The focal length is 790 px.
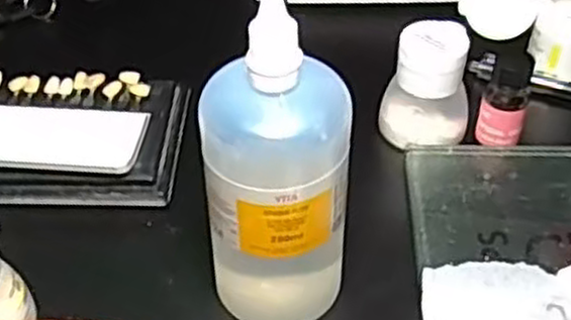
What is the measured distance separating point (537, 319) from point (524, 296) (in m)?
0.012

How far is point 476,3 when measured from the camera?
0.492 m

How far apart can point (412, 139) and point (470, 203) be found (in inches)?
2.16

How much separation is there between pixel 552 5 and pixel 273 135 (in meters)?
0.264

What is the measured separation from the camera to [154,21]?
0.597 m

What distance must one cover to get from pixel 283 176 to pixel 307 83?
37mm

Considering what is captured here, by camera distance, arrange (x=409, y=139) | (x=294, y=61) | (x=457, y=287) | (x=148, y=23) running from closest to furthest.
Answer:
(x=294, y=61)
(x=457, y=287)
(x=409, y=139)
(x=148, y=23)

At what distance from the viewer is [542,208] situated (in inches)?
16.13

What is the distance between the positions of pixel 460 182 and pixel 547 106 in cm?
10.3

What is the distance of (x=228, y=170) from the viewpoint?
0.302 meters

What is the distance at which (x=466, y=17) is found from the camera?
491 mm

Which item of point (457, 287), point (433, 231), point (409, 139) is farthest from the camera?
point (409, 139)

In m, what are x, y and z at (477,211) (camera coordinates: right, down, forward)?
(0.099, 0.027, 0.408)

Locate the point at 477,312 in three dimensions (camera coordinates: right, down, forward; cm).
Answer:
(8.6, 6.8, 35.3)

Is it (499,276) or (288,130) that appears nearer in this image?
(288,130)

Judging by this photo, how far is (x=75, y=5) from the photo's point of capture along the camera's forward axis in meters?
0.564

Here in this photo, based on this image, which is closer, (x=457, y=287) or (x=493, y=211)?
(x=457, y=287)

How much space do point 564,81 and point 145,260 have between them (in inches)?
10.79

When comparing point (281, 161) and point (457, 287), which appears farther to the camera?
point (457, 287)

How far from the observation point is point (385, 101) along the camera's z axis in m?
0.461

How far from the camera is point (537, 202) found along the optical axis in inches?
16.23

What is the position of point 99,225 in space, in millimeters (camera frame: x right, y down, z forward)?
(-97, 34, 410)

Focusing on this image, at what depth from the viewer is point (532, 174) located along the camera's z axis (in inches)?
16.78
